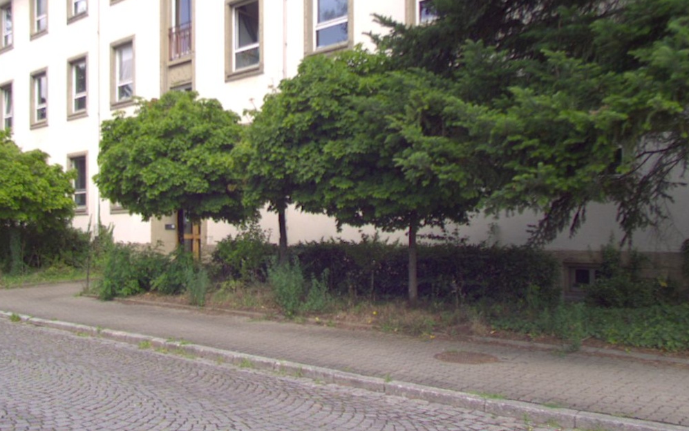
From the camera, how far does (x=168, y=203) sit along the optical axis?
1326 cm

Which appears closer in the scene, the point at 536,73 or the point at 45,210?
the point at 536,73

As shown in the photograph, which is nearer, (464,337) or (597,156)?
(597,156)

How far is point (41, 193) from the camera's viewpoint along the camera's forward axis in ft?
59.9

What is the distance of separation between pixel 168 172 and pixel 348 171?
3.99 meters

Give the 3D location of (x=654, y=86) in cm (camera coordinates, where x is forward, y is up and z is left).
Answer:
(633, 106, -258)

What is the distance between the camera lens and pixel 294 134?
33.9ft

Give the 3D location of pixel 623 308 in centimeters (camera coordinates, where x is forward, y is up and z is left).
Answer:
(1133, -138, -419)

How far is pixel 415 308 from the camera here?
11.1 metres

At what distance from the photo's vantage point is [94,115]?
23.3m

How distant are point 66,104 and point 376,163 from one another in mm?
18269

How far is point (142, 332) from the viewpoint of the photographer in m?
10.2

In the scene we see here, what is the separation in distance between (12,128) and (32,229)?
305 inches

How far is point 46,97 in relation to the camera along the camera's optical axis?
27.7 m

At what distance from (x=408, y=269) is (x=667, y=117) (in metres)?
7.70

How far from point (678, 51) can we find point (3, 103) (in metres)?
28.4

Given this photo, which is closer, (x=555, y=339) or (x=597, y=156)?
(x=597, y=156)

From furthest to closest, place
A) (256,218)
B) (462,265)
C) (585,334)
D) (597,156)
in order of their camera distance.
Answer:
(256,218), (462,265), (585,334), (597,156)

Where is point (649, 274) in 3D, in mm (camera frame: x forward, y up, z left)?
(12423, -953, -4998)

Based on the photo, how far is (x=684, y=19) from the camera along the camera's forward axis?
600 centimetres

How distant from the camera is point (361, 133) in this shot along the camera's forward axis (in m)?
9.73

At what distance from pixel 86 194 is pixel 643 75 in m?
20.7

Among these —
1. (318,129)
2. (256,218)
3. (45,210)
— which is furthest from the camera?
(45,210)
